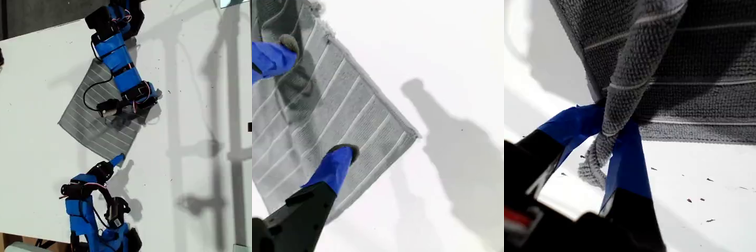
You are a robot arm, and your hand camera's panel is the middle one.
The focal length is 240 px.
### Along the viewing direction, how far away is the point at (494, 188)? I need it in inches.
7.5 in

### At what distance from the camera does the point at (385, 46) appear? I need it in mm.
204 mm

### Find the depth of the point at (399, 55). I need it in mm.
202 mm

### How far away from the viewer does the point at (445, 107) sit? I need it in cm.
19.9 cm

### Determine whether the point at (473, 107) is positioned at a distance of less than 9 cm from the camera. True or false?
false

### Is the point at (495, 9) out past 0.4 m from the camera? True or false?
false

